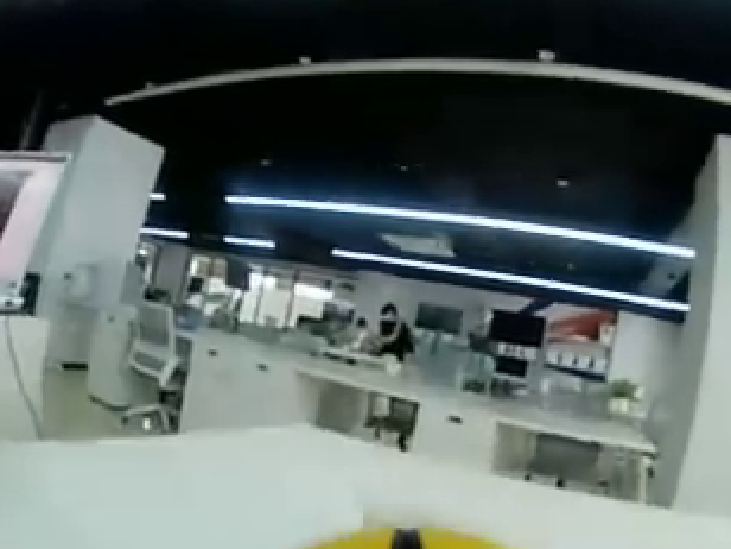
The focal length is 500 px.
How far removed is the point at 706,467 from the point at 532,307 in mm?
2677

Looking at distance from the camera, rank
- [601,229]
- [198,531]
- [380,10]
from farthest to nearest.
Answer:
[601,229] → [380,10] → [198,531]

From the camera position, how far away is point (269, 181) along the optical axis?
499.7 centimetres

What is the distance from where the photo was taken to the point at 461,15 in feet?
7.903

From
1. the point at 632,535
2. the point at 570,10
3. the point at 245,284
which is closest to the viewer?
the point at 632,535

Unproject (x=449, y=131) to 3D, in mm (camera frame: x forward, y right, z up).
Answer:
(3709, 634, 1105)

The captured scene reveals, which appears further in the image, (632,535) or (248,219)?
(248,219)

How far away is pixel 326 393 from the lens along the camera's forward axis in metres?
2.941

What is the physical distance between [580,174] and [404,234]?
5.683ft

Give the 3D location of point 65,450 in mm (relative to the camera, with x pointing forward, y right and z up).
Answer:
(586, -432, -238)

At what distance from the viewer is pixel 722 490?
1907mm

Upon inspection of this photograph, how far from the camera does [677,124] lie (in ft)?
8.377

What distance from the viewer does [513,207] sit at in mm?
4403

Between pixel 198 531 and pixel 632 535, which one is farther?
pixel 632 535

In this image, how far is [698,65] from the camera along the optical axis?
80.10 inches

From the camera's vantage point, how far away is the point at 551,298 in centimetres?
457.1

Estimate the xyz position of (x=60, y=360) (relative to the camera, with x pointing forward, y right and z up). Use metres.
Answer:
(3.779, -2.706, -0.695)

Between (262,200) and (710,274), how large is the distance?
160.50 inches

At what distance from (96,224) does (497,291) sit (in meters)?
3.848

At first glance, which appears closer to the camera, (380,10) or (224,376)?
(380,10)

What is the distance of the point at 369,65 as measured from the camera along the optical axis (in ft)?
9.606

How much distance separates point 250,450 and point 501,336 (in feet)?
13.055

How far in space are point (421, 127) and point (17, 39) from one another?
3365 millimetres
